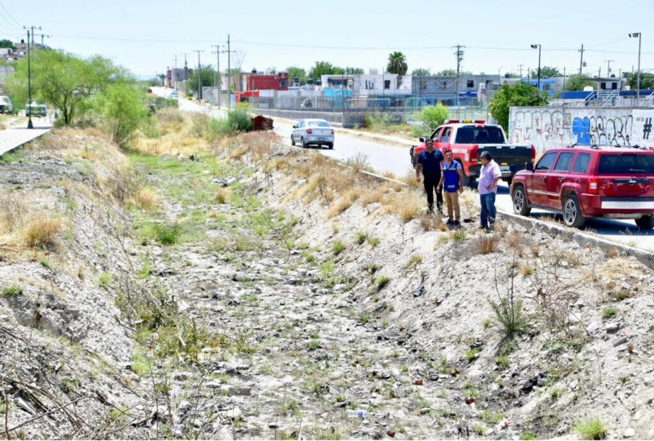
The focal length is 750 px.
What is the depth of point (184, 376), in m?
10.812
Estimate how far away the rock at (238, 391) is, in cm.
1035.9
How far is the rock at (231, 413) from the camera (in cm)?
946.1
